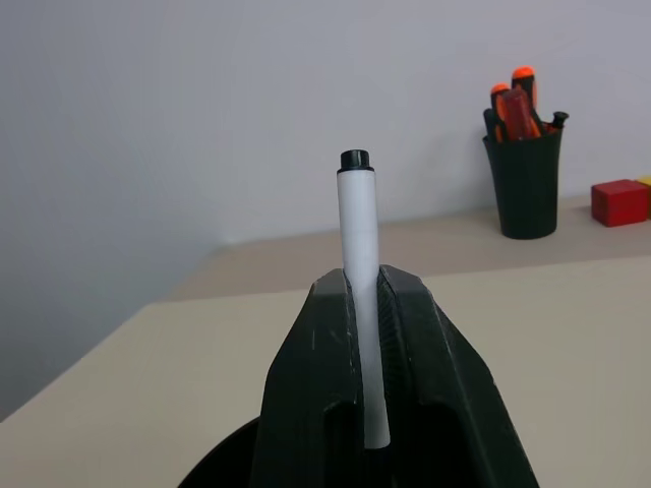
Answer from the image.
If you stretched a string from the white marker located at (360, 264) straight to the point at (368, 324), how long would it be?
Answer:
1.4 cm
Pick the nearer of the point at (596, 193) and the white marker located at (360, 264).
Answer:
The white marker located at (360, 264)
In the actual world, the point at (545, 162) is how far from the point at (365, 278)?
Answer:
42.5 cm
The point at (365, 278) further away than the point at (415, 369)? Reply YES or NO.
Answer:
YES
which one closer to camera, the point at (368, 324) or the point at (545, 162)?
Answer:
The point at (368, 324)
From the point at (596, 193), how far is the point at (546, 204)?
Answer:
6.5 cm
Any idea how far the point at (415, 369) is from the point at (91, 270)?
Answer:
90.0 cm
camera to the point at (91, 270) distance pls
Answer:
81.5 cm
